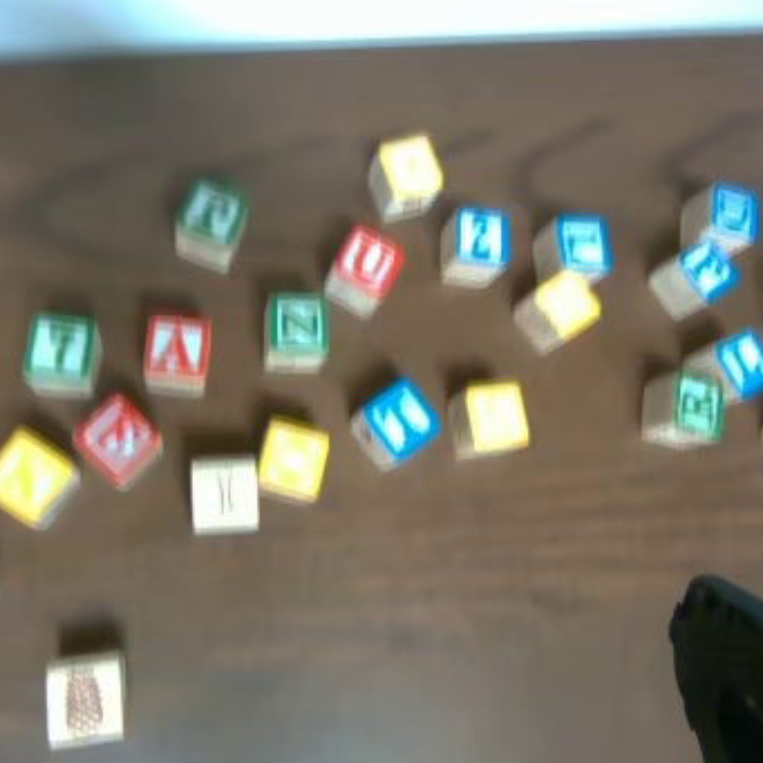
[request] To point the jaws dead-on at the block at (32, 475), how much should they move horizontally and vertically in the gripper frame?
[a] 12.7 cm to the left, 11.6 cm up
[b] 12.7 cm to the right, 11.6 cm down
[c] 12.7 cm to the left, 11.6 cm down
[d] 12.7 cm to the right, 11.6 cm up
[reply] [c]
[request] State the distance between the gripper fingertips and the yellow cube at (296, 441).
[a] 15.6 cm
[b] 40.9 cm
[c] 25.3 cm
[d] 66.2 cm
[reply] [c]
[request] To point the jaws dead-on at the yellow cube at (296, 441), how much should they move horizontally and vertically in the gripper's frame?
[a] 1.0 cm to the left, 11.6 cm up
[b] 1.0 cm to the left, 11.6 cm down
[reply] [b]
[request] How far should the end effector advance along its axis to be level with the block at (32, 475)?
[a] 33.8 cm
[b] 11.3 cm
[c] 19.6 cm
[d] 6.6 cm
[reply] [c]
